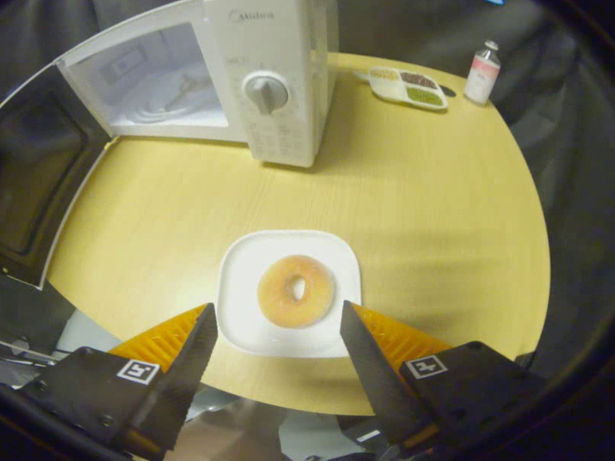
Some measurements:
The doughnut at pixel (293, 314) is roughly 0.07 metres across.
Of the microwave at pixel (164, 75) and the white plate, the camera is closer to the white plate.
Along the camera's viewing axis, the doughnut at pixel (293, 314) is 0.19 metres out.
